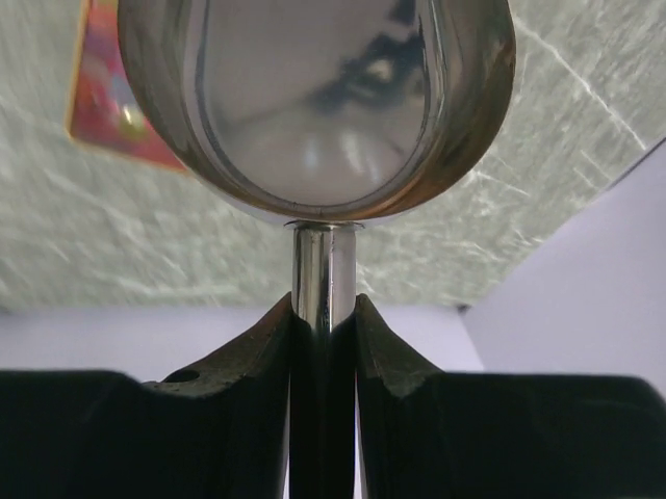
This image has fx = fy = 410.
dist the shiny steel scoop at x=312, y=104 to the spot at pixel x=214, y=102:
25 mm
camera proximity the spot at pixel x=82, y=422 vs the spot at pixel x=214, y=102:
the spot at pixel x=82, y=422
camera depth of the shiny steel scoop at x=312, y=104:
109 mm
